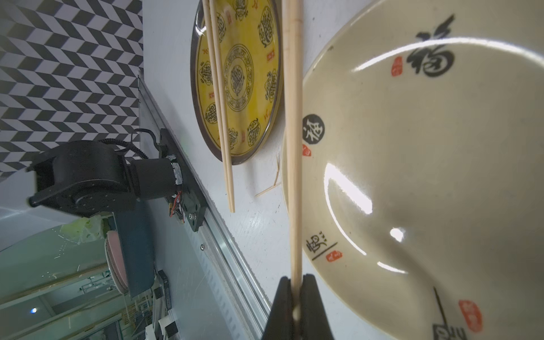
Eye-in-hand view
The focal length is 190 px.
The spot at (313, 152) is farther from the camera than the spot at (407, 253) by 0.03 m.
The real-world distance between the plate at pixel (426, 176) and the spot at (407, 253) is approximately 0.04 m.
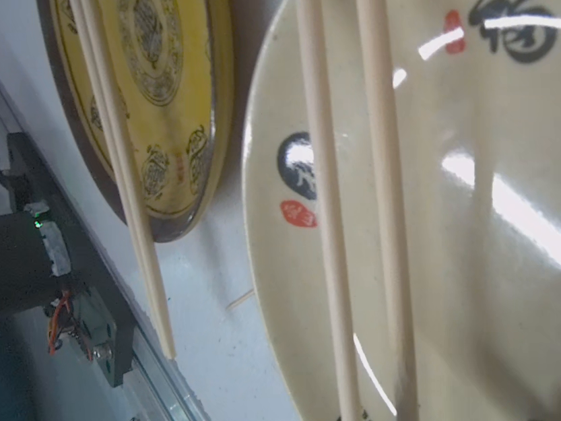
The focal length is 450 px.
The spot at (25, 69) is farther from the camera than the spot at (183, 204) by 0.18 m.
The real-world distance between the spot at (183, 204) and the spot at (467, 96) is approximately 0.13 m.
